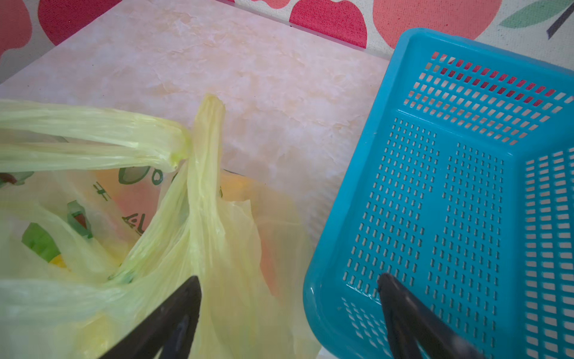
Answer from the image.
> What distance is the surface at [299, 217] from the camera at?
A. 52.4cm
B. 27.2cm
B
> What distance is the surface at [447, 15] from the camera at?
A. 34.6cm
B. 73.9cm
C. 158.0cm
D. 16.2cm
A
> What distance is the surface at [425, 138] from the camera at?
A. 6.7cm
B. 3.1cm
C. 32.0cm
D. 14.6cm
C
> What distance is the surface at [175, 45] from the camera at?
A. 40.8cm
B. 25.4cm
A
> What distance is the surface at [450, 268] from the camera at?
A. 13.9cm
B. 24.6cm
B
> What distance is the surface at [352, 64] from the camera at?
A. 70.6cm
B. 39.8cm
B
